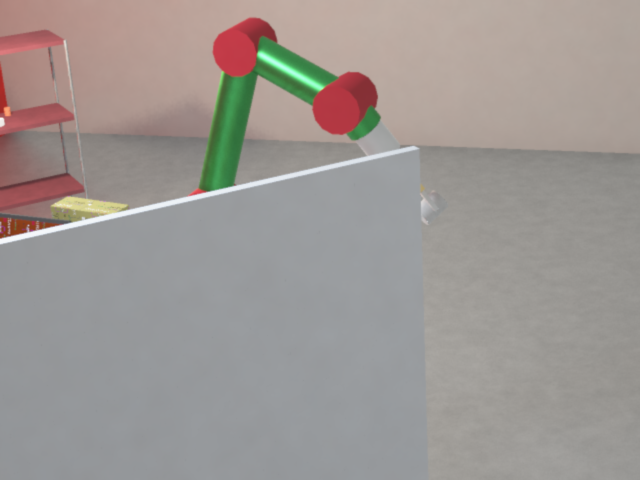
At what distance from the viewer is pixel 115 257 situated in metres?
2.02

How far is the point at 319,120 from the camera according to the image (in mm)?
2528

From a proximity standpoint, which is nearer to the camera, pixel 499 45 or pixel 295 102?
pixel 499 45

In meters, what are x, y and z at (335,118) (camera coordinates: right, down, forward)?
(0.032, -0.249, 2.512)

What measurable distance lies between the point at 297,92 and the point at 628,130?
11.339 ft

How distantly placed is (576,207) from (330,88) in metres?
2.87

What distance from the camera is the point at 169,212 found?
2036mm

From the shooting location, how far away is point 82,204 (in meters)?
2.65

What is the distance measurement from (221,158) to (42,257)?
33.79 inches

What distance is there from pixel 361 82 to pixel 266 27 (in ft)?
0.92

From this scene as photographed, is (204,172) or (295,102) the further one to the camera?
(295,102)

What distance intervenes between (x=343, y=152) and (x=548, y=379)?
2.38 metres

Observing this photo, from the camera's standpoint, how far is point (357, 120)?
249.6 cm

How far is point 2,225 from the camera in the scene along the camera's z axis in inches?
104.19

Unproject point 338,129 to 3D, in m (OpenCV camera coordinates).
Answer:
(0.038, -0.227, 2.519)

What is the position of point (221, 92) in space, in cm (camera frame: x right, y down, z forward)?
(-21.6, -32.4, 269.8)

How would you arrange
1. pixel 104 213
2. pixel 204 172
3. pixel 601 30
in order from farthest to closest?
pixel 601 30 → pixel 204 172 → pixel 104 213

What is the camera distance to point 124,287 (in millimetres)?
2042

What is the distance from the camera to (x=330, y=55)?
596.0cm

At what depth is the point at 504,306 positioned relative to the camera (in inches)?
170.59

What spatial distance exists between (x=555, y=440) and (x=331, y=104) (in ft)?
4.85

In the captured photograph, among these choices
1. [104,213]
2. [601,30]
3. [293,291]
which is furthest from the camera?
[601,30]
